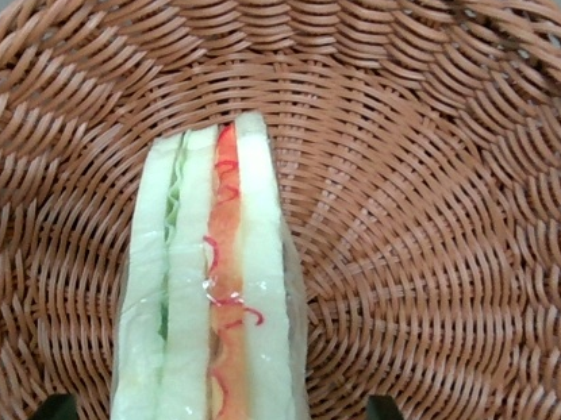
(1) What distance is there between point (2, 403) and point (210, 7)? Report lengths in mm. Use a full sentence.
Solution: Measured point to point, point (2, 403) and point (210, 7) are 185 mm apart.
(2) Tell me how far into the scene point (458, 83) sits, measured from the camera. Report lengths in mm. Use a full sentence.
Solution: The camera's distance to point (458, 83) comes out to 205 mm.
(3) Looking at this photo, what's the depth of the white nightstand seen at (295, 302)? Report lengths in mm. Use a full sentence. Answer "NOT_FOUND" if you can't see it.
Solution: NOT_FOUND
(4) Give the pixel coordinates of a sandwich. Answer "NOT_FOUND" if you can't see it.
Solution: (214, 354)
